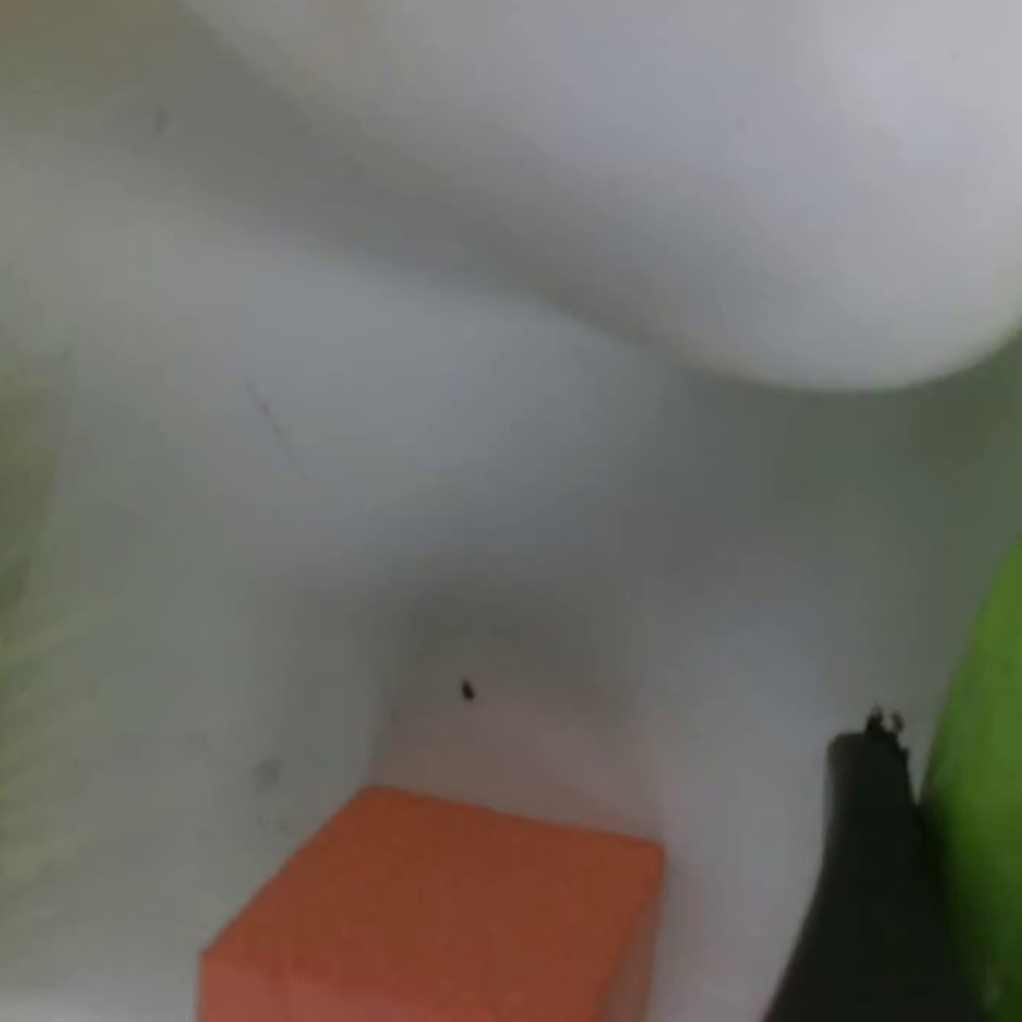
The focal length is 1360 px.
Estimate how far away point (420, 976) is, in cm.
11.8
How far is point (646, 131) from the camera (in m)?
0.123
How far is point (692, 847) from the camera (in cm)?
14.1
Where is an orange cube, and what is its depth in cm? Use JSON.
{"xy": [453, 911], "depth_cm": 12.7}
